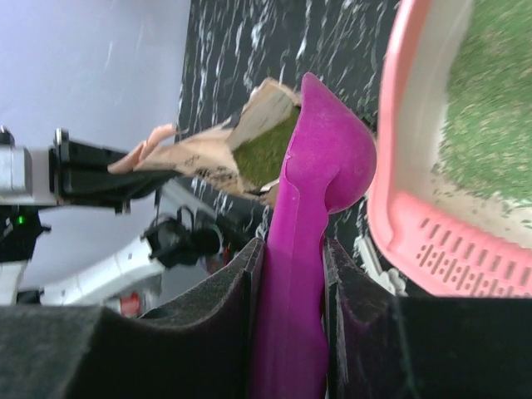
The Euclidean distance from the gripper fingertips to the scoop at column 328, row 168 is 39 mm.
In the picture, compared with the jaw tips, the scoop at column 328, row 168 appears higher.
